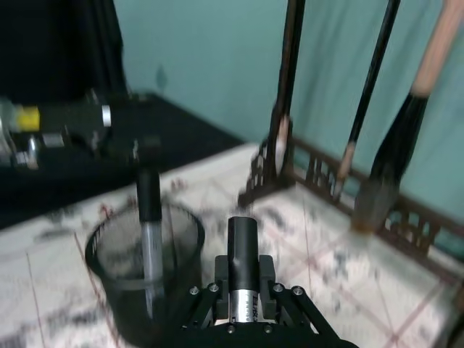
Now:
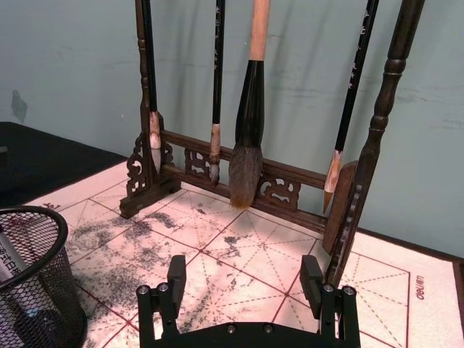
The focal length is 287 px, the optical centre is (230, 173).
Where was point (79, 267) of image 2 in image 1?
hidden
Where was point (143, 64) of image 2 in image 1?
[284, 69]
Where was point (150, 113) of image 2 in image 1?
[281, 117]
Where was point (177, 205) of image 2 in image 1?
[290, 204]
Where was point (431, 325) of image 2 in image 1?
out of view
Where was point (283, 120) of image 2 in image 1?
[429, 139]
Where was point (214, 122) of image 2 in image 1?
[350, 140]
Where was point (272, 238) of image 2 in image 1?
[386, 267]
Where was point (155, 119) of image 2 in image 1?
[285, 124]
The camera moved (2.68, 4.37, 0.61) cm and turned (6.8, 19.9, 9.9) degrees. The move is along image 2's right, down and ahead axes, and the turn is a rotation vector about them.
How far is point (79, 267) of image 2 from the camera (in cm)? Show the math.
In image 1: hidden, so can't triangulate
Depth ≈ 28.2 cm
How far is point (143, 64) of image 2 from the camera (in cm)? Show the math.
In image 1: (284, 69)
Lens distortion: small
Corrected for the turn = (284, 69) rotated by (-6.8, -19.9, -9.9) degrees = (168, 107)
Parallax in y = 107 − 64 = 43 px
Pixels from centre = 107 − 173 = -66 px
Depth = (focal length × move down − pixels from centre × move ahead) / parallax = (287 × 4.37 − (-66) × 0.61) / 43 = (1254.19 − (-40.26)) / 43 = 1294.45 / 43 = 30.1 cm
